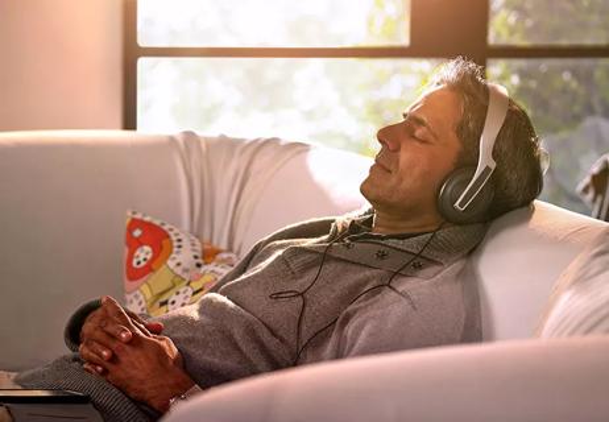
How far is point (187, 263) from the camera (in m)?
2.590
